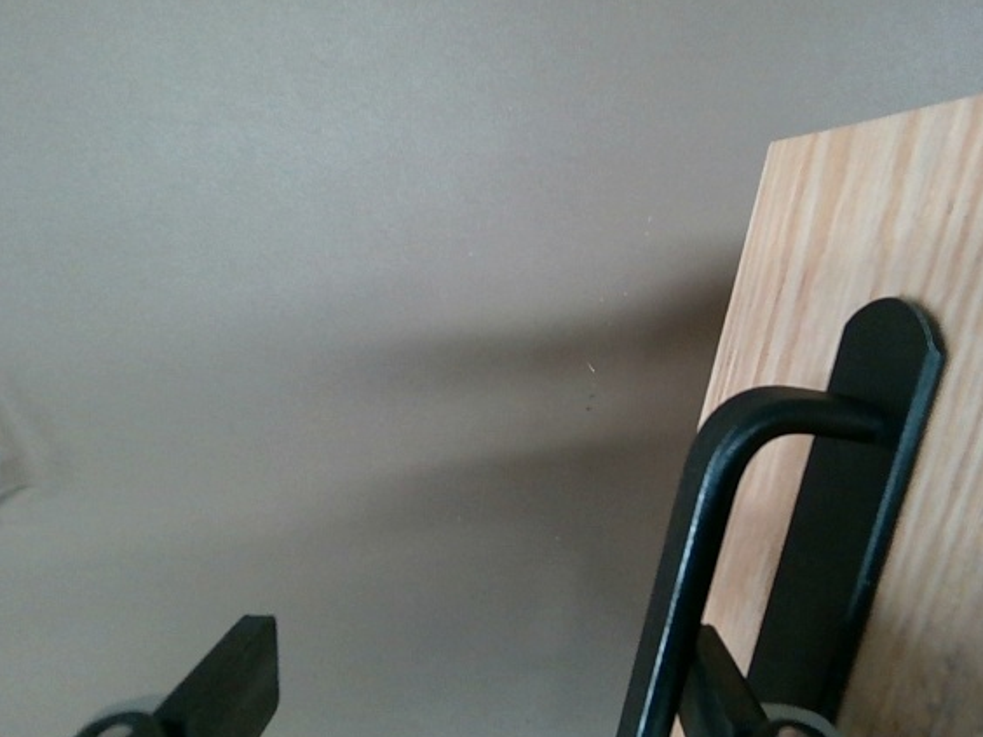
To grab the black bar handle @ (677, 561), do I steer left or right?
right

